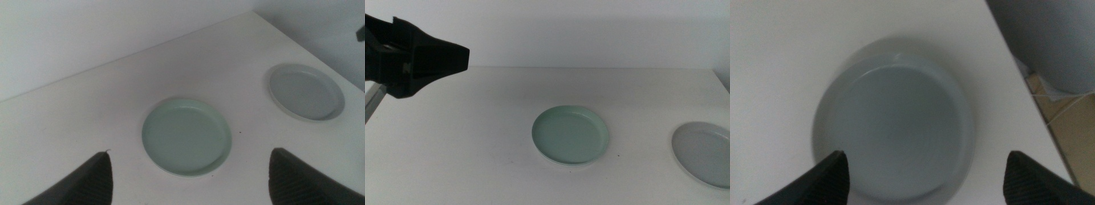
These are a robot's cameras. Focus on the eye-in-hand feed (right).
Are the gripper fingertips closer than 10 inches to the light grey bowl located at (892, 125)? yes
